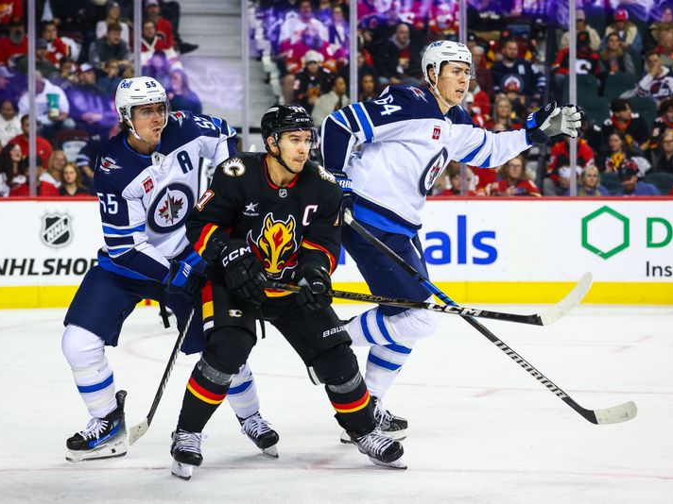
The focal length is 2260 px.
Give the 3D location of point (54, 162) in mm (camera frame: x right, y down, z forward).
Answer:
(-2116, -670, 16937)

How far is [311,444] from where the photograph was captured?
23.3 ft

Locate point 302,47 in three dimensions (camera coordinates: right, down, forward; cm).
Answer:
(-27, -164, 1808)

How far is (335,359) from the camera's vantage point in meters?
6.30

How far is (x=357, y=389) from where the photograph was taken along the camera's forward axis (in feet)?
21.0

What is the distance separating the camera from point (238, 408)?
6.99m

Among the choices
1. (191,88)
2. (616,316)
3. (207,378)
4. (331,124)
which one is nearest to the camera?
(207,378)

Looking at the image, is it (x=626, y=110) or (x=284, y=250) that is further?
(x=626, y=110)

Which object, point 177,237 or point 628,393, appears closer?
point 177,237

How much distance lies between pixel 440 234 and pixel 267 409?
8.41 metres

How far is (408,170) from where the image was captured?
26.4 ft

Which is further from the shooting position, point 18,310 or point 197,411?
point 18,310

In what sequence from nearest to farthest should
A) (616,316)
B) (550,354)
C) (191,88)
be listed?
(550,354) → (616,316) → (191,88)

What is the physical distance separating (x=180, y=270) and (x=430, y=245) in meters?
10.2

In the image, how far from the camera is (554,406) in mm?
8328

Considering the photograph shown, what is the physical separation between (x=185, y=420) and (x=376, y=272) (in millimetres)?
1658

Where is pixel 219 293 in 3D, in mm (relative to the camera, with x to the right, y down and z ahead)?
(-326, 115, 6301)

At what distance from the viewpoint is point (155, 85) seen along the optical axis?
6.90 metres

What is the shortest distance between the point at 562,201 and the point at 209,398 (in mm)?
10783

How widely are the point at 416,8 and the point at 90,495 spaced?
12.7 m

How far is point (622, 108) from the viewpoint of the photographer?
17454 mm

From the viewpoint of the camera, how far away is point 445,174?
17282mm

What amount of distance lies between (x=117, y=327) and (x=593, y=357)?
470 cm
